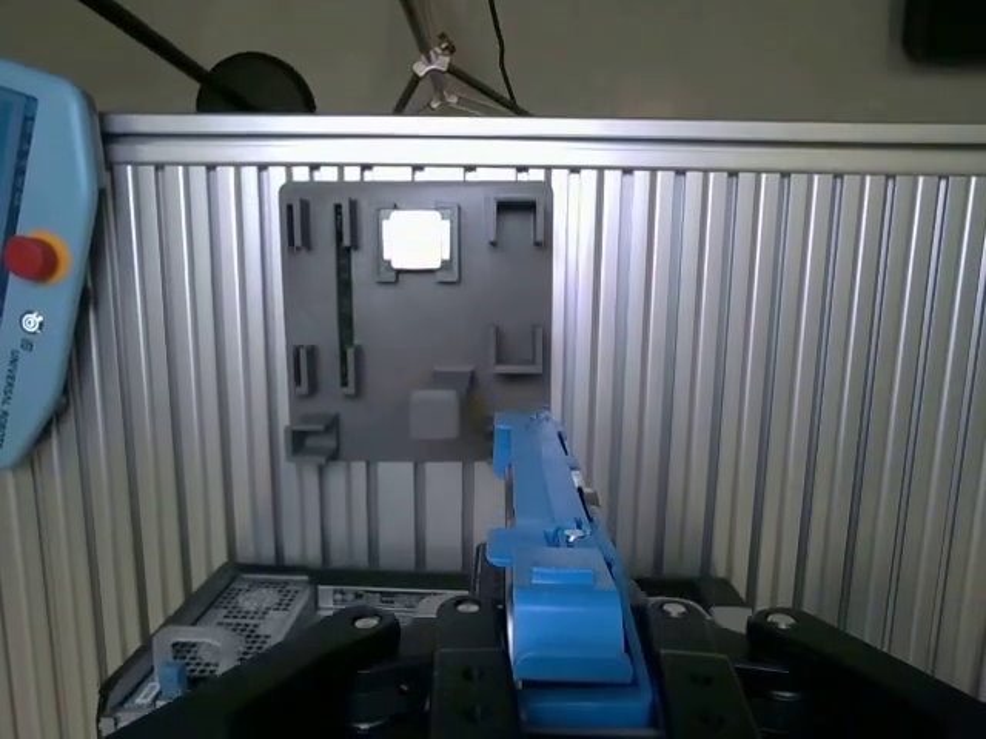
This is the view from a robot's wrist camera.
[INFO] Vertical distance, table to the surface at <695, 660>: 0.39 m
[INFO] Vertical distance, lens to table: 0.48 m
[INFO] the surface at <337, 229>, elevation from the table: 0.02 m
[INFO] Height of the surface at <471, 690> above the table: 0.40 m
